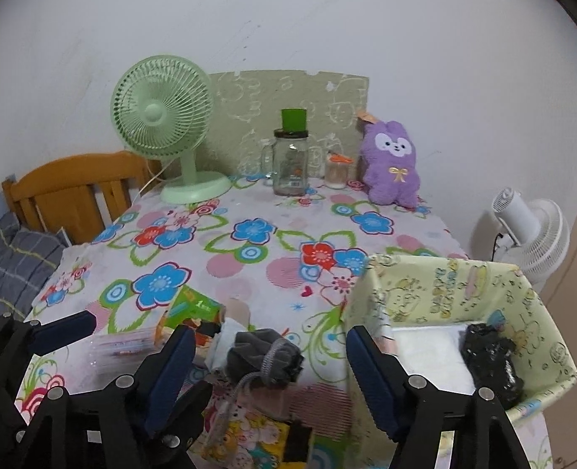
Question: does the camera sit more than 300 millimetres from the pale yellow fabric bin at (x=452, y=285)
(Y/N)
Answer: N

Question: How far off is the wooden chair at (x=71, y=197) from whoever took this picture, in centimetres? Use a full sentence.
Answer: In this image, the depth of the wooden chair at (x=71, y=197) is roughly 67.5 centimetres.

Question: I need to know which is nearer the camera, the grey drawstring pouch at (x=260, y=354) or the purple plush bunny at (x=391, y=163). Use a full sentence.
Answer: Between the grey drawstring pouch at (x=260, y=354) and the purple plush bunny at (x=391, y=163), the one that comes first in depth is the grey drawstring pouch.

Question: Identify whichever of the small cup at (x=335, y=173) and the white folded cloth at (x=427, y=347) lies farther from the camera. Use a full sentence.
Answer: Comparing the small cup at (x=335, y=173) with the white folded cloth at (x=427, y=347), the object at greater depth is the small cup.

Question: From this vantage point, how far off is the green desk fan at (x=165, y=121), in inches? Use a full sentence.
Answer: In camera coordinates, the green desk fan at (x=165, y=121) has a depth of 15.5 inches.

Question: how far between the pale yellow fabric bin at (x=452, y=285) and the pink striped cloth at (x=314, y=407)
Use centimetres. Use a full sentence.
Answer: The distance from the pale yellow fabric bin at (x=452, y=285) to the pink striped cloth at (x=314, y=407) is 17.0 centimetres.

